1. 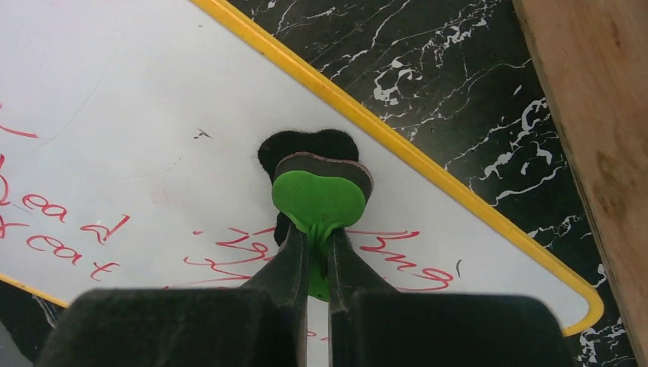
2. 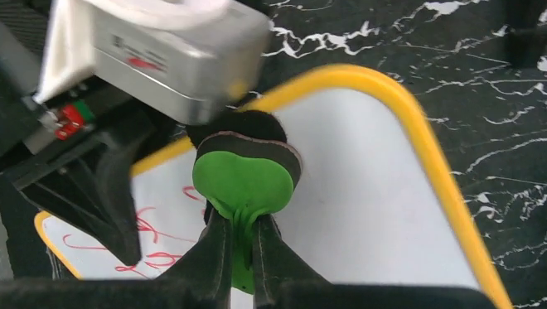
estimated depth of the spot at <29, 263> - 0.374 metres
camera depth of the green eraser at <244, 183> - 0.118 metres
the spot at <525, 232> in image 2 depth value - 0.329 metres
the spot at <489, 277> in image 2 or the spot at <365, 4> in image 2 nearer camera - the spot at <489, 277> in image 2
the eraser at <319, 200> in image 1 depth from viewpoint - 0.119 metres
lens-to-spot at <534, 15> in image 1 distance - 0.275 metres
